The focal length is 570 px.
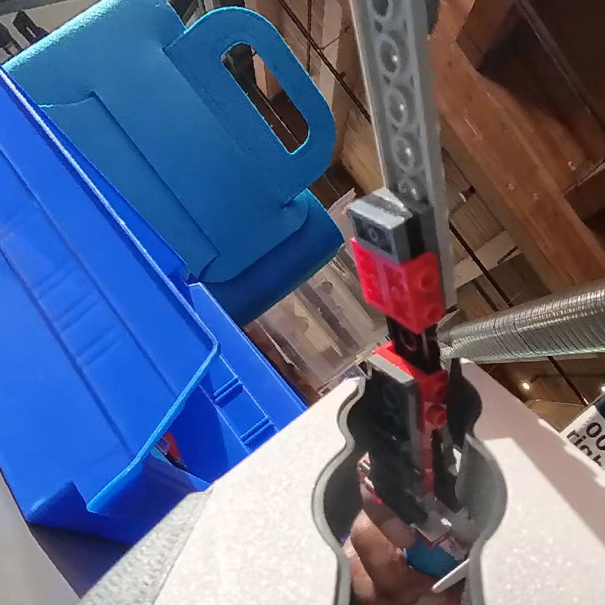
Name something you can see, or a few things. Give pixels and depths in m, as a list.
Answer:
- long grey plate (391, 67): 0.106 m

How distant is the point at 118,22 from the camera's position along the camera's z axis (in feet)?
2.229

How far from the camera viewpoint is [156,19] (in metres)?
0.680

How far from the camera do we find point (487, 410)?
0.107 m

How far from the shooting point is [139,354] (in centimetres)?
24.0

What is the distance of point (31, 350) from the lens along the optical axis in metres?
0.268

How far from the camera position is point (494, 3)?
3560mm

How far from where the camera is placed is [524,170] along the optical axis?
3998 mm
